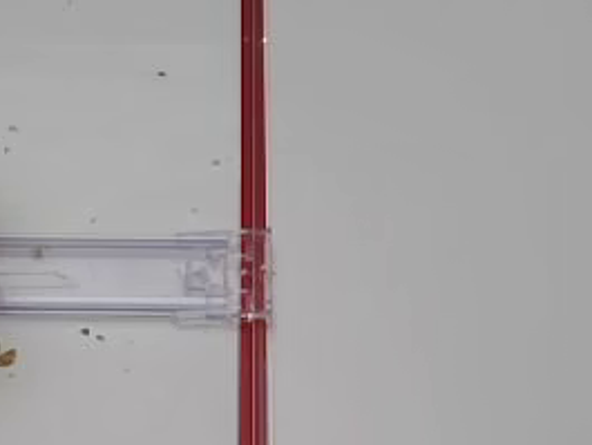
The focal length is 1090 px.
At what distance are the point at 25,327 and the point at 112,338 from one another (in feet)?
0.105

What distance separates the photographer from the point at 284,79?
0.471 meters

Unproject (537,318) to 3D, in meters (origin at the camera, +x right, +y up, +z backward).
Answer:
(0.087, -0.035, -0.403)

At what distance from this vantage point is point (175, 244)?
414 millimetres

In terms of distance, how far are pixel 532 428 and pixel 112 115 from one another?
20.9 cm

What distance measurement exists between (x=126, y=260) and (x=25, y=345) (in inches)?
1.99

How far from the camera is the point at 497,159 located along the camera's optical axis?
448 mm

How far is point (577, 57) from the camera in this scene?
0.486 m

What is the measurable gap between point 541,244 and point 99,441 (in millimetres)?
182

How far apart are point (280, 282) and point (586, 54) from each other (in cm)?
18.1

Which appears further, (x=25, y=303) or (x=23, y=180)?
(x=23, y=180)

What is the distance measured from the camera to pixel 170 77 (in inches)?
18.44

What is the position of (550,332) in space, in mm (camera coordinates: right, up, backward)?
(91, -39, -400)

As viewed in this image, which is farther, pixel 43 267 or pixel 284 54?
pixel 284 54

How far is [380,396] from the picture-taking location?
379 mm

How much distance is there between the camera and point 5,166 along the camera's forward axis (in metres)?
0.433

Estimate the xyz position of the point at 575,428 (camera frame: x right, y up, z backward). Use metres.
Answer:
(0.094, -0.070, -0.377)

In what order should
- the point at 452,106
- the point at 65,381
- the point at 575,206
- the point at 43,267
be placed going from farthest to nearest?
the point at 452,106 → the point at 575,206 → the point at 43,267 → the point at 65,381

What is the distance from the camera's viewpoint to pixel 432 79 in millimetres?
475

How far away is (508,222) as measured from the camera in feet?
1.409

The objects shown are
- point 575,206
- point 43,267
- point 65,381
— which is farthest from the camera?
point 575,206

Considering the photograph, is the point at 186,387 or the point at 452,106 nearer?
the point at 186,387

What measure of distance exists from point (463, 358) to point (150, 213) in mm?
131
